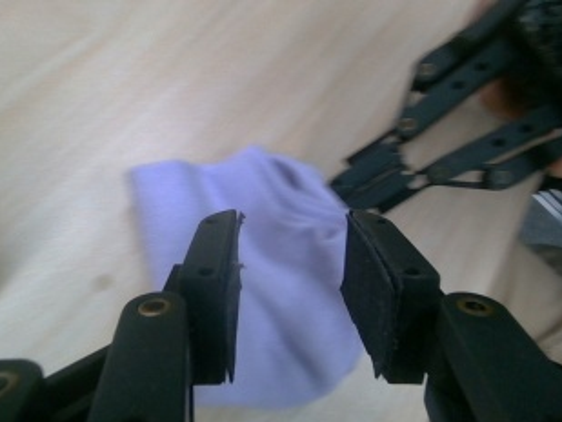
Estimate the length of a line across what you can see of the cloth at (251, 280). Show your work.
True size ≈ 10.5 cm
Opposite edges: (232, 158), (272, 405)
Size in pixels = √((272 - 232)² + (405 - 158)²) = 250 px
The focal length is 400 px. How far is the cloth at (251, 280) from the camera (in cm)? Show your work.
Distance = focal length · true size / size in pixels = 400 · 10.5 / 250 = 16.8 cm
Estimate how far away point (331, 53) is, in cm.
21.3
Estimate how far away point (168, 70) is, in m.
0.180
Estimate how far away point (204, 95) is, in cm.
18.3
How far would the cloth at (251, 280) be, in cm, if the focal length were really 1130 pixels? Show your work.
Distance = focal length · true size / size in pixels = 1130 · 10.5 / 250 = 47.5 cm
